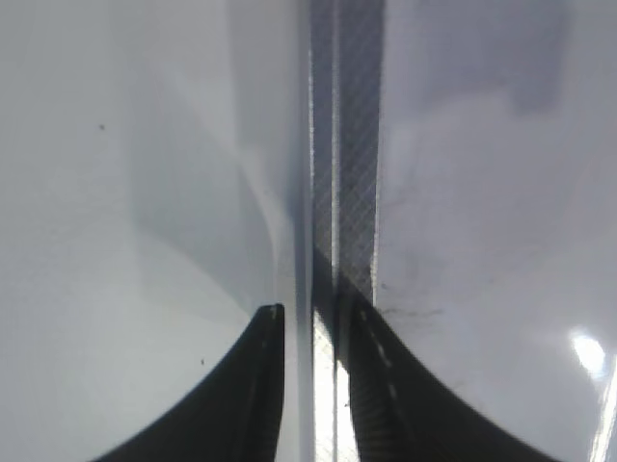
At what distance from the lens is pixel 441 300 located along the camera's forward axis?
12.8 centimetres

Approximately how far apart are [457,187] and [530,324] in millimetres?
48

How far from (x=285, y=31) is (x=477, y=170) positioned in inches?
2.21

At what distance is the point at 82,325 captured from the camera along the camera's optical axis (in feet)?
0.40

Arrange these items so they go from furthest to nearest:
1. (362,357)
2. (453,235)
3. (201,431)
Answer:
(453,235) → (362,357) → (201,431)

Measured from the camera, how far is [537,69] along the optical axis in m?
0.11

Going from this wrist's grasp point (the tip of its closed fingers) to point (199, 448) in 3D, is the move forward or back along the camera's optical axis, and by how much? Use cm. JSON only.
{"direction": "back", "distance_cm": 5.7}

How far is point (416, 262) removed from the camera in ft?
0.41

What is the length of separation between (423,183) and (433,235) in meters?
0.01

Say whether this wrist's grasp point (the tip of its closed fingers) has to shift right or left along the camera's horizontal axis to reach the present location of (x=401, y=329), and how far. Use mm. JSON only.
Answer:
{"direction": "right", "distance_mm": 23}

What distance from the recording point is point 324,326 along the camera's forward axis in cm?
12.8

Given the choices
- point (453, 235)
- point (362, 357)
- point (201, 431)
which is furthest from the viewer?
point (453, 235)

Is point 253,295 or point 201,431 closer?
point 201,431

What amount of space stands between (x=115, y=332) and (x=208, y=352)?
25mm

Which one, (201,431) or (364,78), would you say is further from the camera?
(364,78)

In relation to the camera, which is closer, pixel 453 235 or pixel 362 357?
pixel 362 357

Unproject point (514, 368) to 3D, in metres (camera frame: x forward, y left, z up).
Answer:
(0.138, -0.059, -0.044)

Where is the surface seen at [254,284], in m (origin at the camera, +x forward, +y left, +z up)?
(0.124, 0.014, -0.018)

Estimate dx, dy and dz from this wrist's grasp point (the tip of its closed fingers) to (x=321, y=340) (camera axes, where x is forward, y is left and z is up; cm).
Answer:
(1.0, -0.1, 0.1)

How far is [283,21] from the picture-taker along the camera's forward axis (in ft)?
0.34

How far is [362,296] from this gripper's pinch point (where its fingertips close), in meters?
0.02

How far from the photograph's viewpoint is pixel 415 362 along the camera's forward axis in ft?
0.29

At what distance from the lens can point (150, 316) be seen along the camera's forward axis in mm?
124

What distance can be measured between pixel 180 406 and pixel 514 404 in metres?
0.11

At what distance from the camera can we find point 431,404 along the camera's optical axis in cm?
7.5

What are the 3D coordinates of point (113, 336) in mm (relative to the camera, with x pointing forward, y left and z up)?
(125, 51, -32)

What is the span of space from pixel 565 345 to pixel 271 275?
8.7 centimetres
